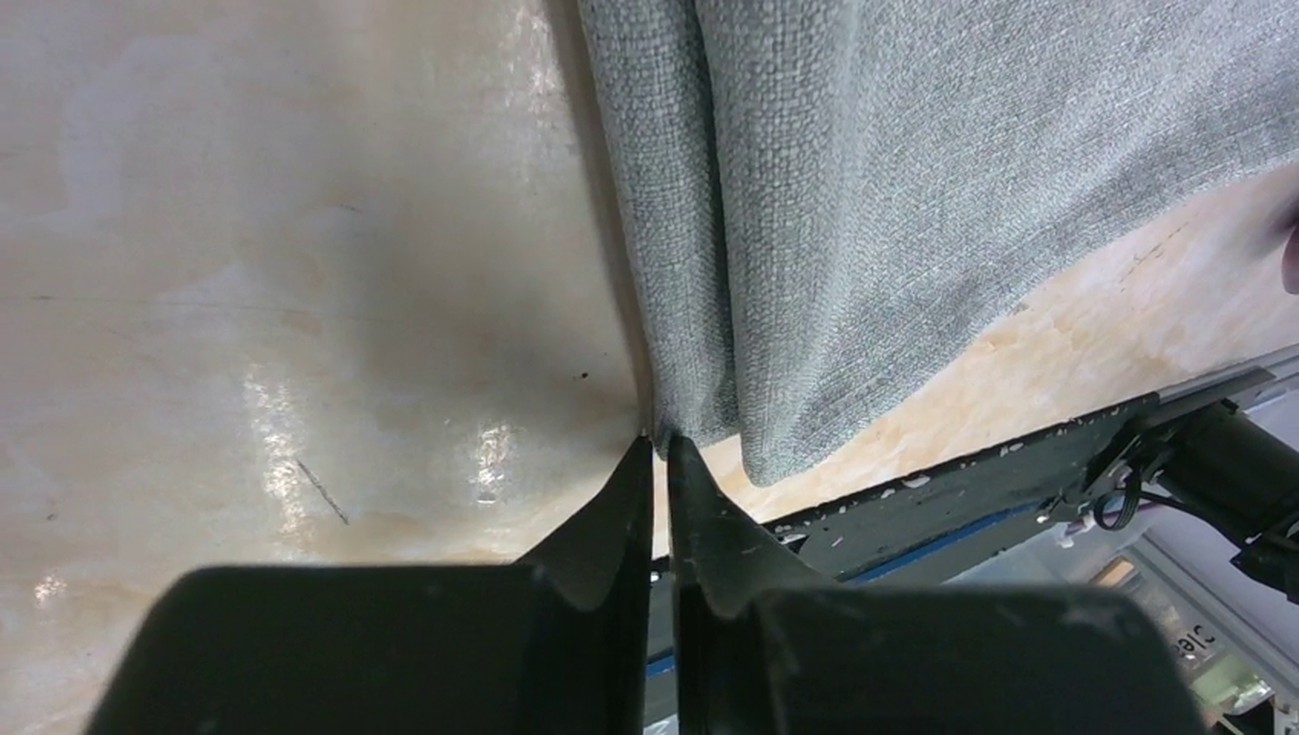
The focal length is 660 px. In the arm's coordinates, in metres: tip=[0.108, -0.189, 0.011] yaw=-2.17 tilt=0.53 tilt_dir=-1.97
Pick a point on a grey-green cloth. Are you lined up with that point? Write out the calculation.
Grey-green cloth: pixel (881, 156)
Spot straight below the gripper: (655, 446)
Offset right in the picture ≈ 0.045 m
Offset up in the picture ≈ 0.062 m
Picture right, in the arm's axes = (cos(yaw), sin(yaw)) = (cos(-2.17), sin(-2.17)) = (-0.564, -0.826)
Picture up, in the arm's axes = (-sin(yaw), cos(yaw)) = (0.826, -0.564)
Move = offset right × picture right + offset up × picture up = 0.045 × (-0.564, -0.826) + 0.062 × (0.826, -0.564) = (0.026, -0.072) m
Target = tip + move = (0.108, -0.189) + (0.026, -0.072) = (0.134, -0.261) m
Length of the move = √(0.026² + (-0.072)²) = 0.077 m
Lined up (within 0.02 m)? 0.077 ≥ 0.02, so no
